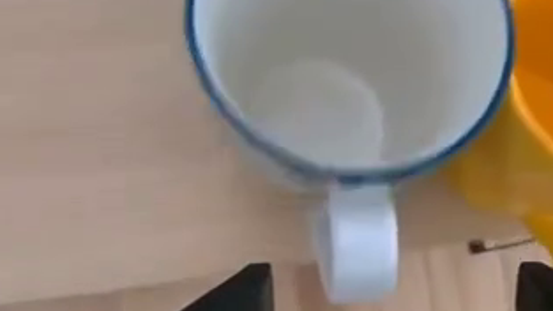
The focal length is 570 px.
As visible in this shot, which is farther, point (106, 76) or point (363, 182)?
point (106, 76)

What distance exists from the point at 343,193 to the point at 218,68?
47mm

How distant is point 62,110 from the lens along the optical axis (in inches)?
9.93

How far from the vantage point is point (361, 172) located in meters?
0.137

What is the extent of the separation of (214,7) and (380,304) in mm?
279

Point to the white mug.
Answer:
(348, 32)

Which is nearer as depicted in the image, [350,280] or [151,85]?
[350,280]

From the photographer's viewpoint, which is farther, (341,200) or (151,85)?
(151,85)

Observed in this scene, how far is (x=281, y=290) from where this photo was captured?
14.93 inches

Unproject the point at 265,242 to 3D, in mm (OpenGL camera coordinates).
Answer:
(-4, -37, -243)

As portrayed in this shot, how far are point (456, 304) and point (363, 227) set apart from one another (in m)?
0.272

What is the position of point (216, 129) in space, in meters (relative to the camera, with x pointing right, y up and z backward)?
(-0.025, 0.011, -0.254)

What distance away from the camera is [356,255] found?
145mm

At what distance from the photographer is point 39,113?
251 mm

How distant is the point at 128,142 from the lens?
0.821ft

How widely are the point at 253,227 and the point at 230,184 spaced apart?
2.1cm

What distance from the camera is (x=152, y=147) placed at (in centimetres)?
25.0

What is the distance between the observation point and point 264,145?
0.463 feet
